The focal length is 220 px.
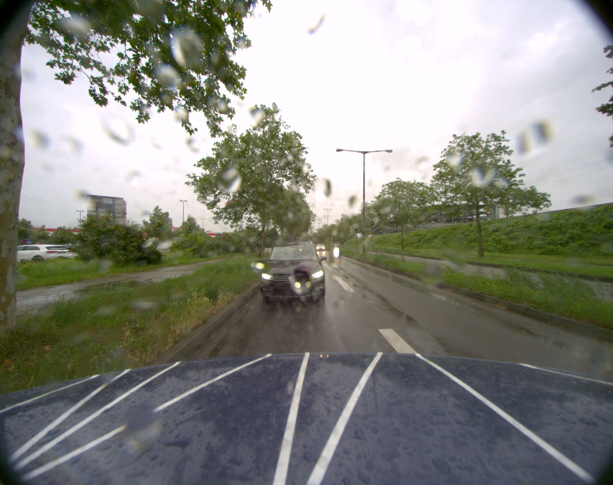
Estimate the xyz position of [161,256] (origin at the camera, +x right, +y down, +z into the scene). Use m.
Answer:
(-10.71, 0.82, 15.79)

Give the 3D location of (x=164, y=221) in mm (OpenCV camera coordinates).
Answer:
(-18456, -3025, 27784)

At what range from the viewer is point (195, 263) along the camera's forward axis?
18.4 meters

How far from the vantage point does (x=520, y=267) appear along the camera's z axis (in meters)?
12.7

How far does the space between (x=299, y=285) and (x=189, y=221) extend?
35.2 metres

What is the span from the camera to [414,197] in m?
32.8

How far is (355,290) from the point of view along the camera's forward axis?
7.34 meters

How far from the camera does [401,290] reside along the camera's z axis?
733 centimetres

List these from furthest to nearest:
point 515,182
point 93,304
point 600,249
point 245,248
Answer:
point 245,248, point 600,249, point 515,182, point 93,304

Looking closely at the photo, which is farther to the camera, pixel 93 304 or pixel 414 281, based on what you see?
pixel 414 281

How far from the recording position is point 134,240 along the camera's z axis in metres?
13.7

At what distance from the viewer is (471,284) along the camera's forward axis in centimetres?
676

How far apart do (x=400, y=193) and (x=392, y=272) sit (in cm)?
2316

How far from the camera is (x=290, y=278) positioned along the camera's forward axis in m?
5.42

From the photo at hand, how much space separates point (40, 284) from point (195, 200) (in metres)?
7.59

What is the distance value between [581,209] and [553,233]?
6.31 meters

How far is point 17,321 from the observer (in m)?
2.61

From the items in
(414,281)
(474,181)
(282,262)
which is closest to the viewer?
(282,262)

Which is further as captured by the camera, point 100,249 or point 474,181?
point 474,181

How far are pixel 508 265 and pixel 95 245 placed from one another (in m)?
24.9

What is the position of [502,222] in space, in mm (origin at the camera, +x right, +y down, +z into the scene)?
(32067, -3653, 35467)

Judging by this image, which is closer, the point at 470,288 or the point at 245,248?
the point at 470,288

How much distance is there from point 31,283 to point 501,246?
41340 millimetres
